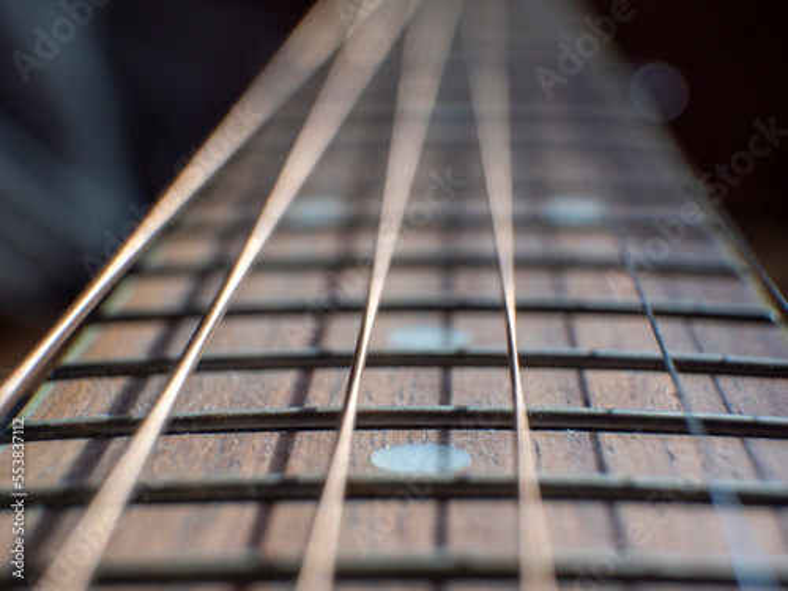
Question: Next: overall length of the fret wire at (460,304). Use a full sentence.
Answer: Tip to tip, the fret wire at (460,304) measures about 5.4 cm.

Question: How far from the fret wire at (460,304) is the fret marker dot at (421,459)? Reply in plain English.
Answer: Straight-line distance, the fret marker dot at (421,459) to the fret wire at (460,304): 2.1 cm.

Question: Depth to the fret wire at (460,304), please. Use a full sentence.
Answer: The camera is separated from the fret wire at (460,304) by 8.8 cm.

